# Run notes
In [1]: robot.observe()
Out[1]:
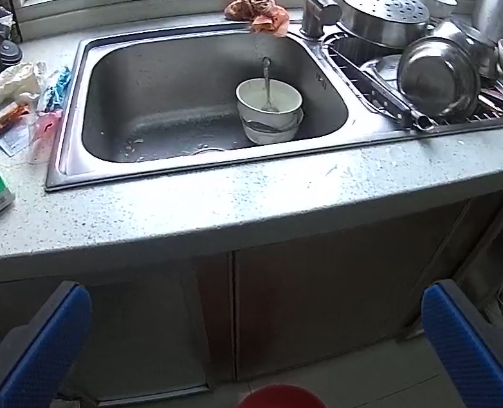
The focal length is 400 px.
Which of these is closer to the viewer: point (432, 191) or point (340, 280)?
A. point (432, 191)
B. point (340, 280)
A
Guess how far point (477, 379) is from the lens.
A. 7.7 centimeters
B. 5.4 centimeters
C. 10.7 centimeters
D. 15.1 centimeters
A
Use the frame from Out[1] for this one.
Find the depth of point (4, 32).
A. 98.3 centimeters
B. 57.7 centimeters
B
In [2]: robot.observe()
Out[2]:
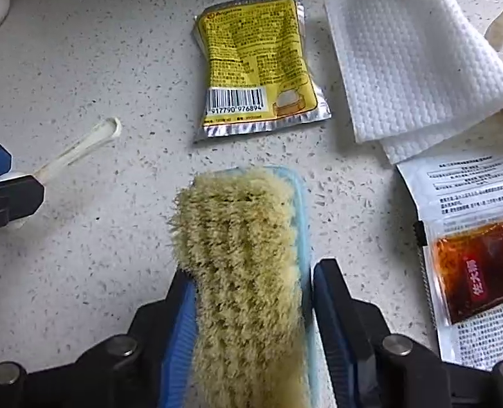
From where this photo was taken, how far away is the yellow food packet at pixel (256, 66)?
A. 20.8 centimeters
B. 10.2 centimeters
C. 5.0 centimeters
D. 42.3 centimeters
A
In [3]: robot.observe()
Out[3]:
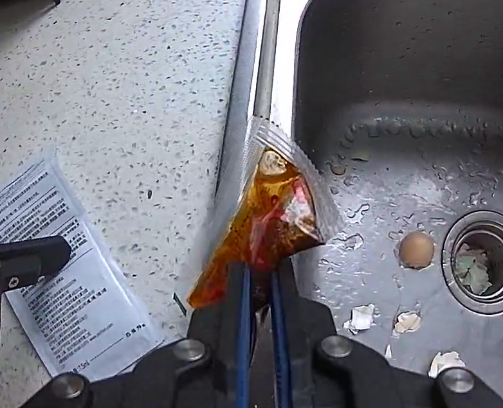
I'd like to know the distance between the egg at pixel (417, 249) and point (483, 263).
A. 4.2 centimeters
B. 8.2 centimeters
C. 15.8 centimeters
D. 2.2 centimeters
B
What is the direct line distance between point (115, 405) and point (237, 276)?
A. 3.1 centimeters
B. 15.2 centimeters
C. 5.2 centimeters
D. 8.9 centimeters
C
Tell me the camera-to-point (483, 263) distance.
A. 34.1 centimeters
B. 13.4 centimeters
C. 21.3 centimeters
A
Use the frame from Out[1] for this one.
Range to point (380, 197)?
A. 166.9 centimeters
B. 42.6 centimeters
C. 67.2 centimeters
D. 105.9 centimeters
B
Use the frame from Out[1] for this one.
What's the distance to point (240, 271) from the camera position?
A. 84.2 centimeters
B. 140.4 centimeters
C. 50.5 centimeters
C
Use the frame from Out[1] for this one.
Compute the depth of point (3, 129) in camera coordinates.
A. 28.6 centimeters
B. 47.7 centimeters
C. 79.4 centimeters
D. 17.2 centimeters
B
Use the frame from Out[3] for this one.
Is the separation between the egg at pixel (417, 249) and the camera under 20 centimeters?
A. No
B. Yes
A
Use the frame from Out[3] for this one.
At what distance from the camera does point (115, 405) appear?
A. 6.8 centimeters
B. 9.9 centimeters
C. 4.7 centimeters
A
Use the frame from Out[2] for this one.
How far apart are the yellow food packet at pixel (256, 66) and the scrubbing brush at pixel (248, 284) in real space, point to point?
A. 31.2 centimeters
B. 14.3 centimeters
B
